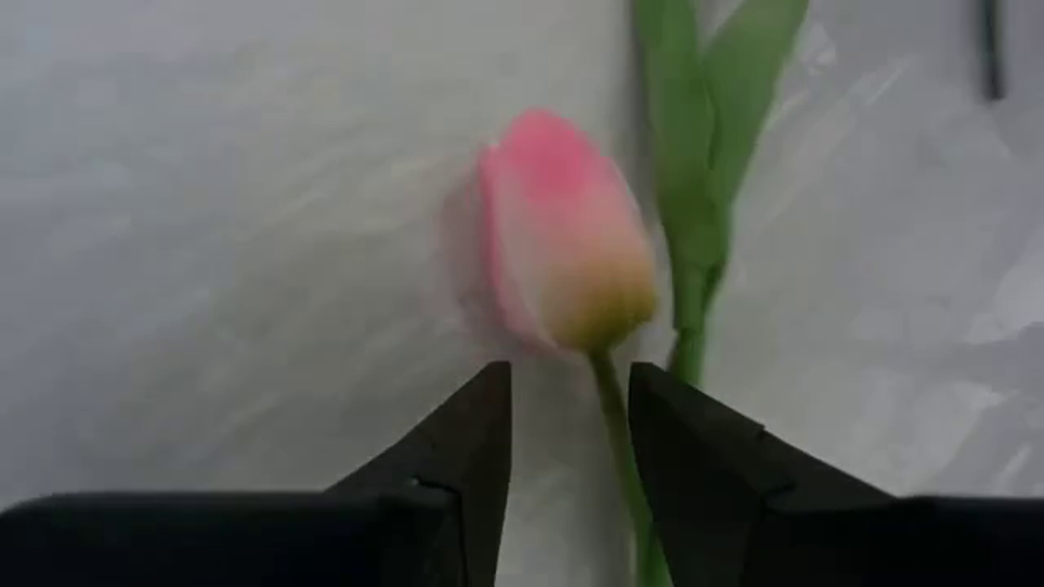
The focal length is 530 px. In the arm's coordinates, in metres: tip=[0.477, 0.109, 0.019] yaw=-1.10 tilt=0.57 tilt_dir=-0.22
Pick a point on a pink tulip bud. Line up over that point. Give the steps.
Pink tulip bud: at (563, 245)
Spot straight below the gripper: (555, 387)
Gap right in the image ≈ -0.004 m
Gap up in the image ≈ 0.029 m
Image right, in the arm's axes = (cos(yaw), sin(yaw)) = (cos(-1.10), sin(-1.10)) = (0.454, -0.891)
Image up, in the arm's axes = (-sin(yaw), cos(yaw)) = (0.891, 0.454)
Move = gap right × image right + gap up × image up = -0.004 × (0.454, -0.891) + 0.029 × (0.891, 0.454) = (0.024, 0.017) m
Target = tip + move = (0.477, 0.109) + (0.024, 0.017) = (0.501, 0.126) m
Distance to move = √(0.024² + 0.017²) = 0.029 m
Already lined up (within 0.02 m)? 0.029 ≥ 0.02, so no
